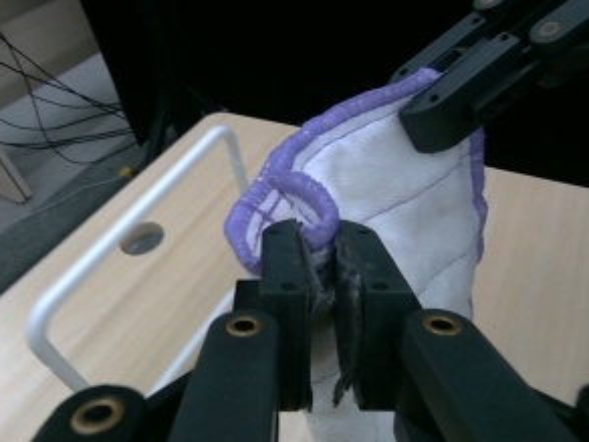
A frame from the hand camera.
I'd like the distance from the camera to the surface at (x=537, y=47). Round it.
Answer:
13 centimetres
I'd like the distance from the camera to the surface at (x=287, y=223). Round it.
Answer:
11 centimetres
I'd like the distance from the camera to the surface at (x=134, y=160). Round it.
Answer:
166 centimetres
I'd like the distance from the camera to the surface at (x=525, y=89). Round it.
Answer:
14 centimetres
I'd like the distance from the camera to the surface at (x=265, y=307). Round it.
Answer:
8 centimetres
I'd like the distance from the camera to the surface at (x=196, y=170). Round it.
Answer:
55 centimetres
